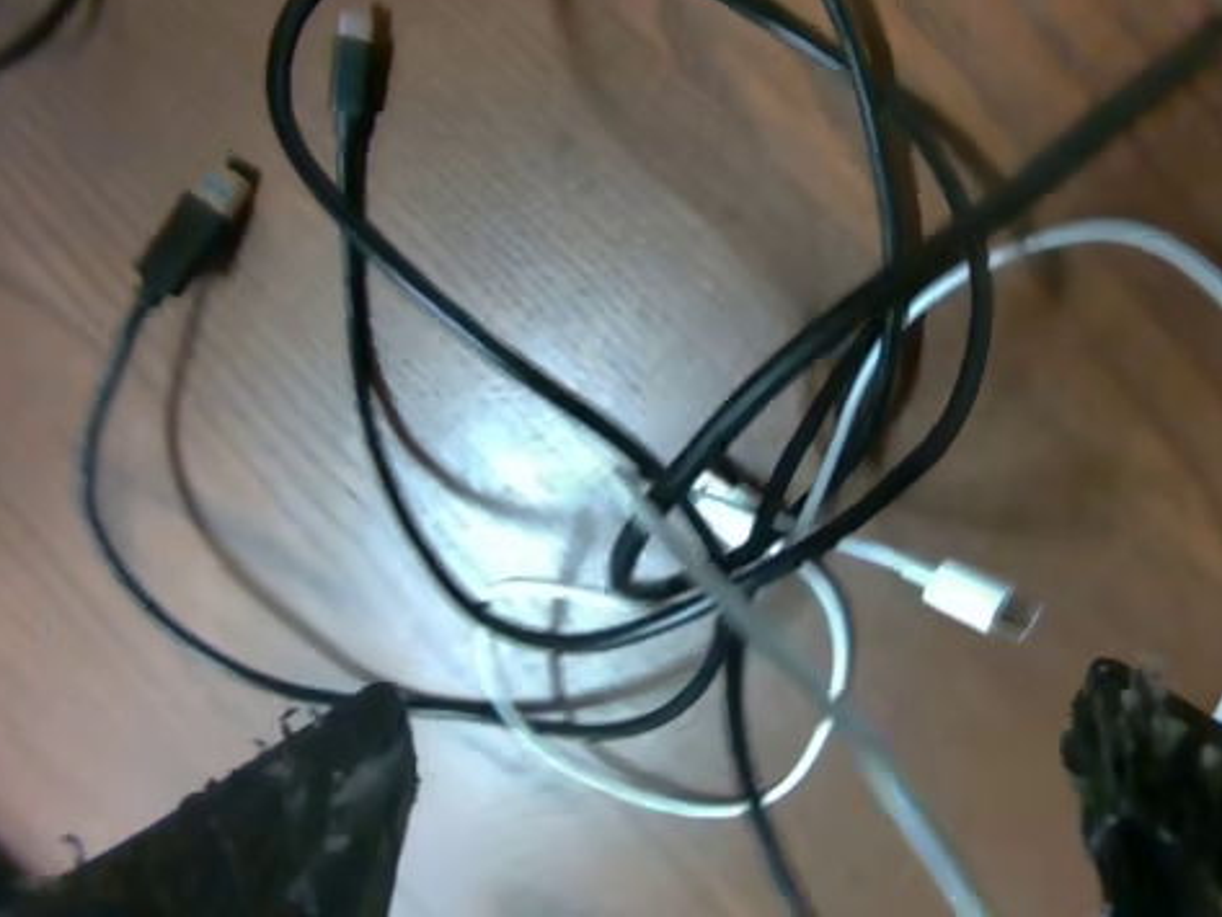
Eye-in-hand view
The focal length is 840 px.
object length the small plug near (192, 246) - 5 cm
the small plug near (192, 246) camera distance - 24 cm
